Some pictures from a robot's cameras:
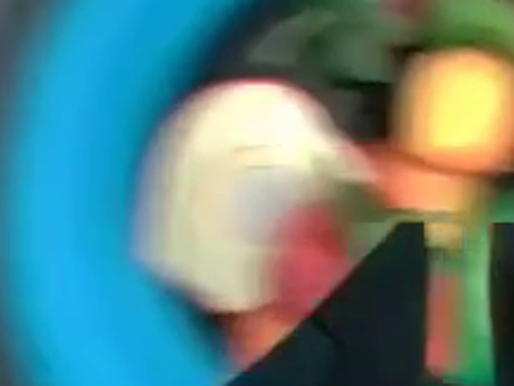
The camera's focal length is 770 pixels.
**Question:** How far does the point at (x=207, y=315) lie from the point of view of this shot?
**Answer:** 0.203m

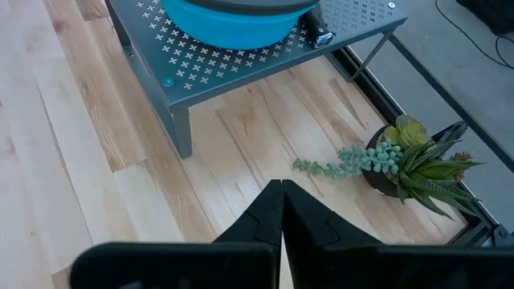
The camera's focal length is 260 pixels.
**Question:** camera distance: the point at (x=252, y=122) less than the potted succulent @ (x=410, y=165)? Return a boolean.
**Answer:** false

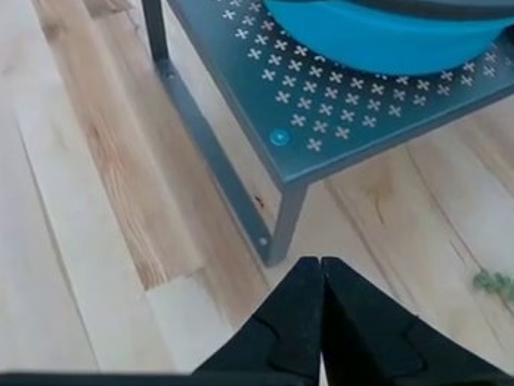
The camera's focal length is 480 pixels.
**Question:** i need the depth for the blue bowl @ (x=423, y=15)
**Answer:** 0.178m

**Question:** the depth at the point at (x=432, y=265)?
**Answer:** 0.350m

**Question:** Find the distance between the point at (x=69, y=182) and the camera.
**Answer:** 0.370m

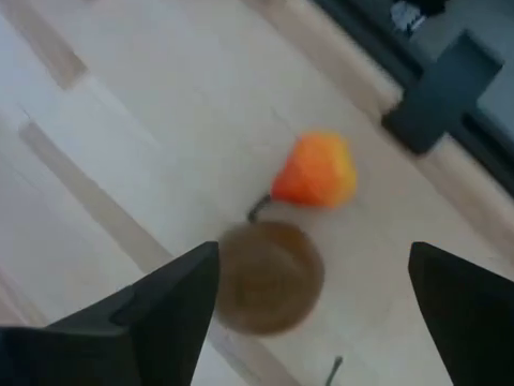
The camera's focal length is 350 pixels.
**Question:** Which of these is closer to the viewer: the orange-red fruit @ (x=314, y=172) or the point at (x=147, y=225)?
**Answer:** the orange-red fruit @ (x=314, y=172)

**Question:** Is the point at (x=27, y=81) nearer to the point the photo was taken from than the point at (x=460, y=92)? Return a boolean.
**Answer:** false

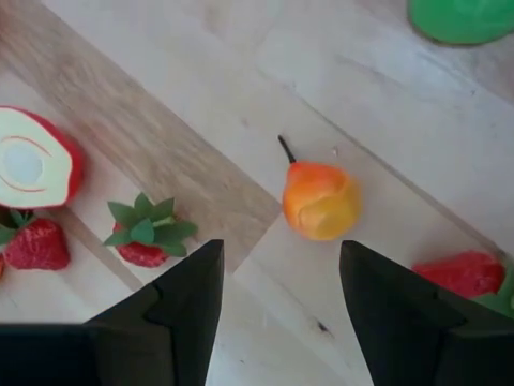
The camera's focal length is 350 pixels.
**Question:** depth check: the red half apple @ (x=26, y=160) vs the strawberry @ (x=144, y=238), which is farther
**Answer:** the red half apple

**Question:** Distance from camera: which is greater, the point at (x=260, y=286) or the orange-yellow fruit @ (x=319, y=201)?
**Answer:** the point at (x=260, y=286)

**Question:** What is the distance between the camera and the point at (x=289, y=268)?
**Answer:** 0.168m

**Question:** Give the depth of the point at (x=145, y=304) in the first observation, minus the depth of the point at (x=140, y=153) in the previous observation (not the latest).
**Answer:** 0.032m

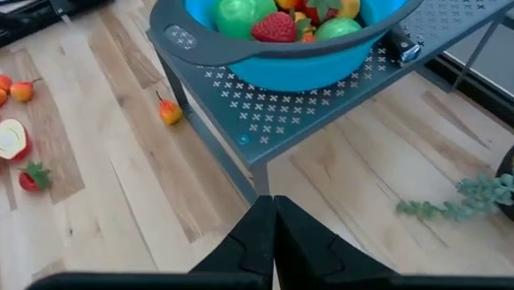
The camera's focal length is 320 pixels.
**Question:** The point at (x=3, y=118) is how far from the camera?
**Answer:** 0.496m

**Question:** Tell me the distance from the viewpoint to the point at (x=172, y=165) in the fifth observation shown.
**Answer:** 0.185m

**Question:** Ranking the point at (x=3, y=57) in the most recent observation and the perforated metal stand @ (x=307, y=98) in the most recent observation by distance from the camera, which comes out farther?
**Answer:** the point at (x=3, y=57) in the most recent observation

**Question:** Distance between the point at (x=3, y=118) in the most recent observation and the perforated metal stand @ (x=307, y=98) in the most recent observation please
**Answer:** 0.502m

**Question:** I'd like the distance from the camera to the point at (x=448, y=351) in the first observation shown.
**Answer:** 0.196m

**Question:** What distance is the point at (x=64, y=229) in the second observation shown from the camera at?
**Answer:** 0.287m

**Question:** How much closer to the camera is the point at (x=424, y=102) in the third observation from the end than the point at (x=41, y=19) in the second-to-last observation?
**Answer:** 0.061m

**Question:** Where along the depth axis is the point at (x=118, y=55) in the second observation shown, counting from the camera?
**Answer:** 0.396m

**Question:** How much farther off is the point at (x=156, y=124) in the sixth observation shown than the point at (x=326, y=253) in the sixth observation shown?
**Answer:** 0.393m

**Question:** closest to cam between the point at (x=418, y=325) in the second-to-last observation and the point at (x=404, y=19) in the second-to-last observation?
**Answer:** the point at (x=418, y=325) in the second-to-last observation

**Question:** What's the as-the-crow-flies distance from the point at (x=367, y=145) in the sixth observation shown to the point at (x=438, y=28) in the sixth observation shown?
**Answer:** 0.152m

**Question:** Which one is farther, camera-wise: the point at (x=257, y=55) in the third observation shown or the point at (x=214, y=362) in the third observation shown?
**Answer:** the point at (x=257, y=55) in the third observation shown

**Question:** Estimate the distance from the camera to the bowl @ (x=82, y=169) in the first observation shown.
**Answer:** 0.177m

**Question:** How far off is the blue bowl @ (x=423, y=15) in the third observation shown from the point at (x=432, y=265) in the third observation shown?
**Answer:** 0.221m

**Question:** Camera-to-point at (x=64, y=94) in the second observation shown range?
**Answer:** 0.354m

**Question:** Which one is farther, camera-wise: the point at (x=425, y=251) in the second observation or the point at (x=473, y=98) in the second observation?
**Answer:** the point at (x=473, y=98) in the second observation

